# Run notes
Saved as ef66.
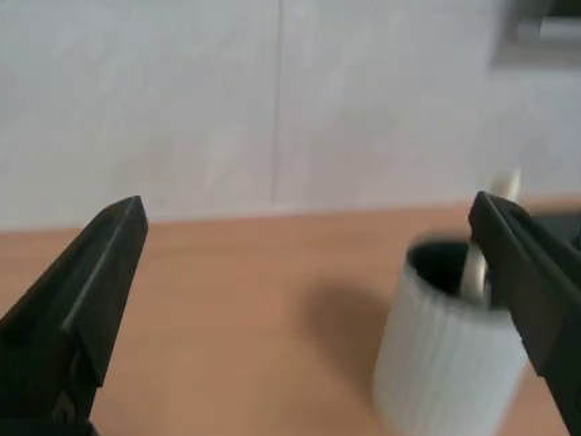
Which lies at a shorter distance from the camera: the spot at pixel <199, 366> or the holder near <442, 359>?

the holder near <442, 359>

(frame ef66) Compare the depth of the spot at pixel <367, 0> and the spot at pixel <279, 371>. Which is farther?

the spot at pixel <367, 0>

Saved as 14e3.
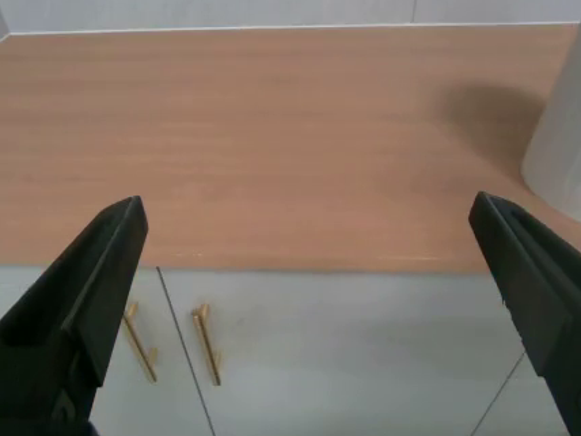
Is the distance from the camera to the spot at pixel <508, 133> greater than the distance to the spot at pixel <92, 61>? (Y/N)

N

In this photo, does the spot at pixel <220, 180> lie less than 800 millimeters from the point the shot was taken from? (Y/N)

Y

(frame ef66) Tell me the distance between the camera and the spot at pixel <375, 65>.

850 millimeters

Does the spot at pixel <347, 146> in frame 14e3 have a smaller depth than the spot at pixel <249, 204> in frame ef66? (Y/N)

Y

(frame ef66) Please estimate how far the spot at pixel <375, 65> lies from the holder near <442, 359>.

601 millimeters

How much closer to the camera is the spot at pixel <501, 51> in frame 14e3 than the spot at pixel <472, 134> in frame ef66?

229 millimeters

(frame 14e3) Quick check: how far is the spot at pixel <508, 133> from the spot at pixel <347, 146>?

200 millimeters

